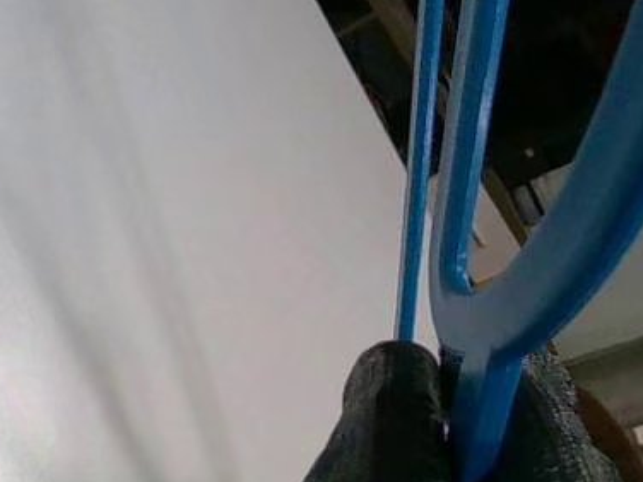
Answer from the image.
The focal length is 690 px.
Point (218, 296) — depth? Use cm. 27.5 cm
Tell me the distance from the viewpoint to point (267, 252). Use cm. 33.2 cm
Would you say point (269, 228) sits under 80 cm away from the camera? yep
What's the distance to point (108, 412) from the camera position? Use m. 0.198 m
